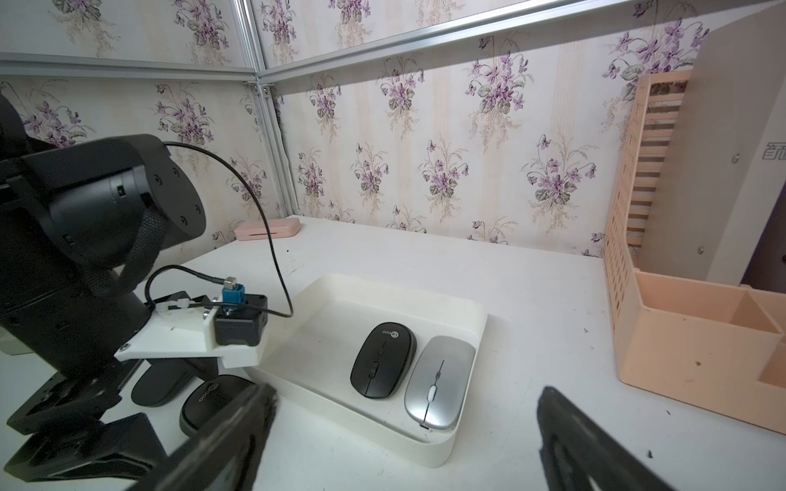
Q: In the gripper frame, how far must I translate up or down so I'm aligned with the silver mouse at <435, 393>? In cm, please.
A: down: 15.8 centimetres
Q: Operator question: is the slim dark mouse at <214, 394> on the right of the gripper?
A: nope
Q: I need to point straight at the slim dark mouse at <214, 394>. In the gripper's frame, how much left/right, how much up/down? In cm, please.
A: left: 19.9 centimetres / down: 18.3 centimetres
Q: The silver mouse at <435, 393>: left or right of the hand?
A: right
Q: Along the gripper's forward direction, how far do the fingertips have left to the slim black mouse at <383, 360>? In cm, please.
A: 16.0 centimetres
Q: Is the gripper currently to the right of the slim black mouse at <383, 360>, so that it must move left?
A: yep
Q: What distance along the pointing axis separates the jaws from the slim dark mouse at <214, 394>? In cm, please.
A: 13.6 centimetres
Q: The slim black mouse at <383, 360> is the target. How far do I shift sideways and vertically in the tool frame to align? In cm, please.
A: left: 1.5 centimetres / down: 16.0 centimetres
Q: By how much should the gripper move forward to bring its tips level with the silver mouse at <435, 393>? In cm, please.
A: 12.1 centimetres
